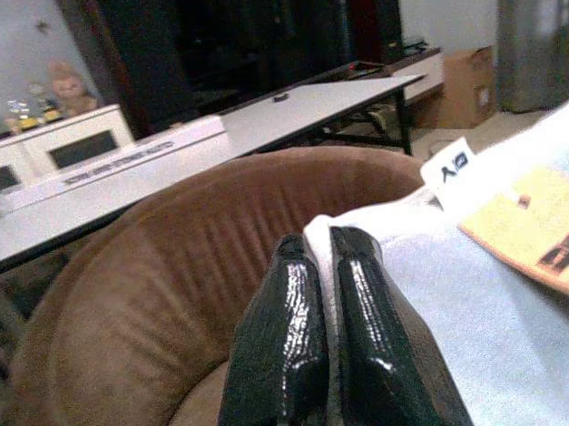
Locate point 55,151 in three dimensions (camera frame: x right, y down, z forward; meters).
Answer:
(-0.830, -0.222, 1.356)

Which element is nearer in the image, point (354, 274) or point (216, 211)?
point (354, 274)

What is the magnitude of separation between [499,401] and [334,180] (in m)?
0.667

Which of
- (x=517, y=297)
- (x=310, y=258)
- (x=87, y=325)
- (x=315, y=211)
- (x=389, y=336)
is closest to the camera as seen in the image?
(x=389, y=336)

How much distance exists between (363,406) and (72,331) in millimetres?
675

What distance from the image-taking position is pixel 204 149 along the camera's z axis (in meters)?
1.110

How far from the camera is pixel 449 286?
113 mm

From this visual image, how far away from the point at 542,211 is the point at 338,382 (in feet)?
0.324

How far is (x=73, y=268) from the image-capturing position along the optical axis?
690 millimetres

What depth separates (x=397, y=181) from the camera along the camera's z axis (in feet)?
2.256

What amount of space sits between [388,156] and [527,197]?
0.640 m

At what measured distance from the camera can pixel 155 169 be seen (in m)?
1.055

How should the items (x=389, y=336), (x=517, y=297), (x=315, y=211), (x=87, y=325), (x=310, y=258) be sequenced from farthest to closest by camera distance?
(x=315, y=211) > (x=87, y=325) > (x=517, y=297) > (x=310, y=258) > (x=389, y=336)

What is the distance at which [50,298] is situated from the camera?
25.60 inches

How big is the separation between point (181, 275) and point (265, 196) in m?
0.231

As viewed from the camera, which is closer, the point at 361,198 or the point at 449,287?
the point at 449,287

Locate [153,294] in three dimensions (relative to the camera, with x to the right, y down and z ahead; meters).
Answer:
(-0.249, 0.155, 0.712)

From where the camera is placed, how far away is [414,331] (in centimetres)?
6.5

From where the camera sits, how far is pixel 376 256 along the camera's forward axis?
0.076 meters

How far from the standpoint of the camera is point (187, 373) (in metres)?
0.732

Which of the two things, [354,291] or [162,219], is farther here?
[162,219]

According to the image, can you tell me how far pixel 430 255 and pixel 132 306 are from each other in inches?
26.46

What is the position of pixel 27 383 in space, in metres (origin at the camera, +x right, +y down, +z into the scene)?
(-0.387, 0.258, 0.564)
